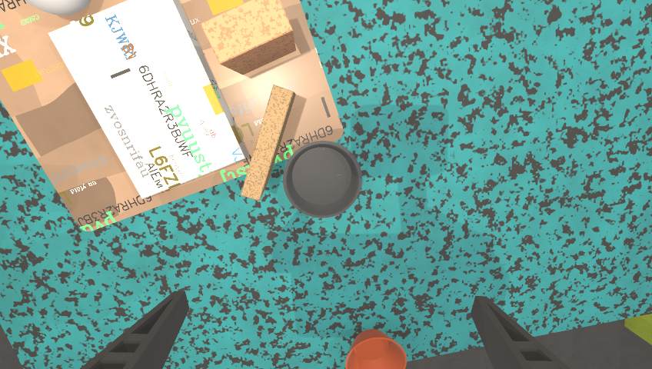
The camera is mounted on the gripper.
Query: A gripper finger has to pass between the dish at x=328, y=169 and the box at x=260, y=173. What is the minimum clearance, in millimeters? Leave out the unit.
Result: 12
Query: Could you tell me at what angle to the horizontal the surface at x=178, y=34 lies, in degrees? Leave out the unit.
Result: 0
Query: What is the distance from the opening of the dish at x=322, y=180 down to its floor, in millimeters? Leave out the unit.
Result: 18
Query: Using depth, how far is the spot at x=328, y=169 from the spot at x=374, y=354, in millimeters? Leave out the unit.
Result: 241
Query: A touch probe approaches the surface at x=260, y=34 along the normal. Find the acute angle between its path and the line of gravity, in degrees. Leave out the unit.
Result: 0
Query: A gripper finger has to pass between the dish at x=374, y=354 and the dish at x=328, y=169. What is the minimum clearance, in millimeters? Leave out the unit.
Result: 148
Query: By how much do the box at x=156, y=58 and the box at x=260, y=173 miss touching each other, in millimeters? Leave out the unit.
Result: 10
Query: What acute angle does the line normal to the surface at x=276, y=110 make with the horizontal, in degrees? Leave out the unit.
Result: 90
